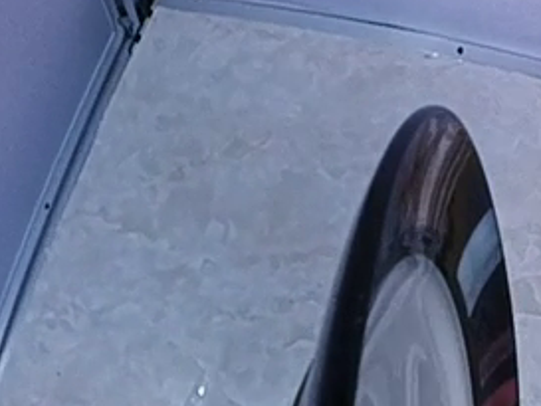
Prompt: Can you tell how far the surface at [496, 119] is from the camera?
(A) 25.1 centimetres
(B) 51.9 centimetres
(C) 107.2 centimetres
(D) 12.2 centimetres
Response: B

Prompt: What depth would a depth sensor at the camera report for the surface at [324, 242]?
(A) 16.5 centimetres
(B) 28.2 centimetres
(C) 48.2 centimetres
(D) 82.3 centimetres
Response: C

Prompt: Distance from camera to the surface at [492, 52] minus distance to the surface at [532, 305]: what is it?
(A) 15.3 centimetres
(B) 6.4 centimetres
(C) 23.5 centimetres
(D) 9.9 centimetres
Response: D

